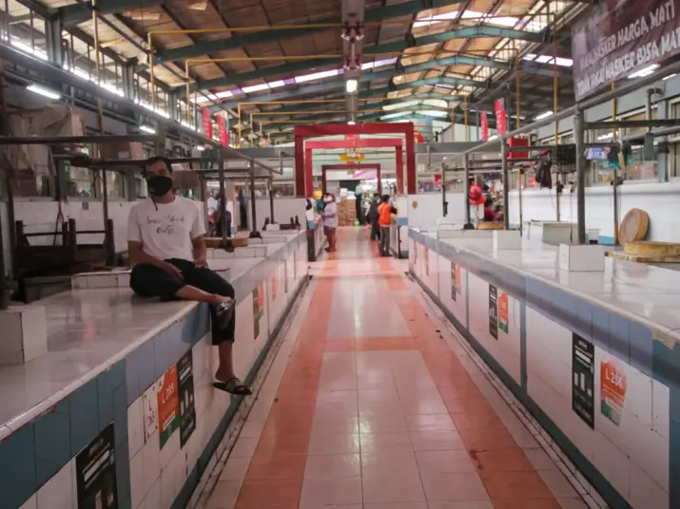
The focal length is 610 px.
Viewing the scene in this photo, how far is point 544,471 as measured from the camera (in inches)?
129

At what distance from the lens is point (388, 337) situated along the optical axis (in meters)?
6.49

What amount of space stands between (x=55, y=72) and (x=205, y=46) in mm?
8821

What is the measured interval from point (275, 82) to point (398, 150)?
3.38m

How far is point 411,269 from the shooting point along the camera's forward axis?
11.1 meters

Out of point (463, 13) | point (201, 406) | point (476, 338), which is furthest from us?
point (463, 13)

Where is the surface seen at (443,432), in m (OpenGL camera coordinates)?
(0.65, -1.12, -3.85)

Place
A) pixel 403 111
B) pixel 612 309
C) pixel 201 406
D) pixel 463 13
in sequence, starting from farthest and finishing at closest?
pixel 403 111 → pixel 463 13 → pixel 201 406 → pixel 612 309

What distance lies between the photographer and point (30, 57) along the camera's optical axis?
7.77 ft

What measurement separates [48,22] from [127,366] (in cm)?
748

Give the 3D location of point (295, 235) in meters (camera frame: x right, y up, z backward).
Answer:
(-0.71, 0.29, -9.68)

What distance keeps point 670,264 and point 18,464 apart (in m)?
4.81

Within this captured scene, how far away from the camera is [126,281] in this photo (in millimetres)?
4146

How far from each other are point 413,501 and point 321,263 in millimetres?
10937

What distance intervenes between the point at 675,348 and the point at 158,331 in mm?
1989

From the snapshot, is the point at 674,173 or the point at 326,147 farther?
the point at 326,147

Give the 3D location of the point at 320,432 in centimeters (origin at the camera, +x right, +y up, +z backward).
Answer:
(-12, -114, -390)

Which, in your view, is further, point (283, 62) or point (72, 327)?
point (283, 62)

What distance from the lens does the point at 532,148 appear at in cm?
638

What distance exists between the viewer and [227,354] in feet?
11.8

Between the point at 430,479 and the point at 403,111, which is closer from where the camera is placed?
the point at 430,479

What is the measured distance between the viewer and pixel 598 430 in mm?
2844

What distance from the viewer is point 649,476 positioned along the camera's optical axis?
239 cm
